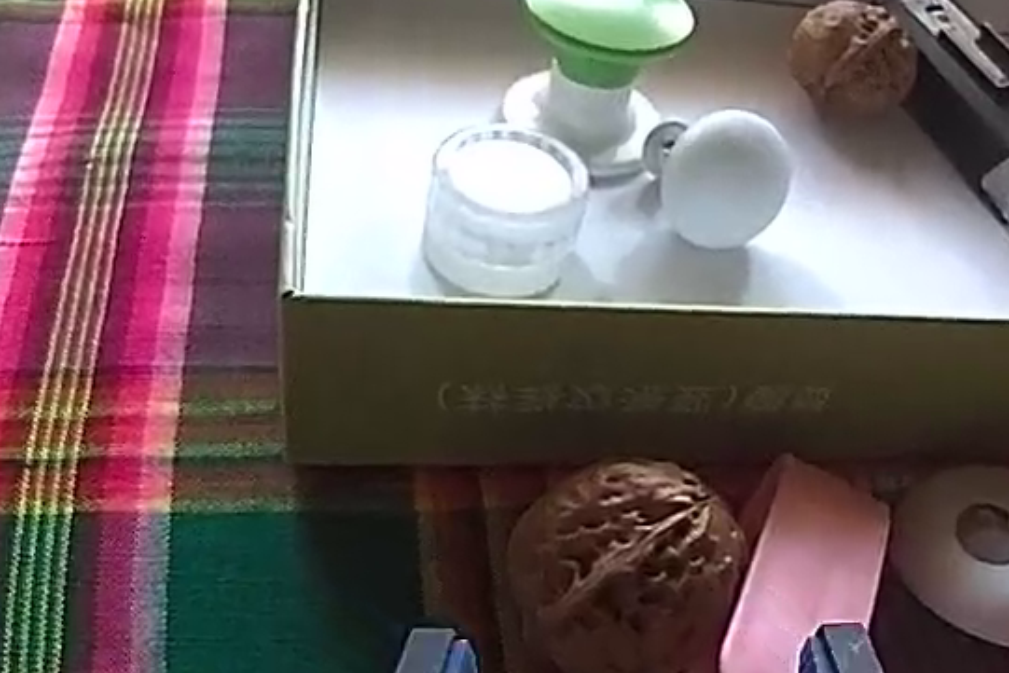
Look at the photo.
> How broad is the walnut near 627,560?
approximately 3.0 centimetres
> what is distance of the walnut near 627,560 to the camera
approximately 13.9 centimetres
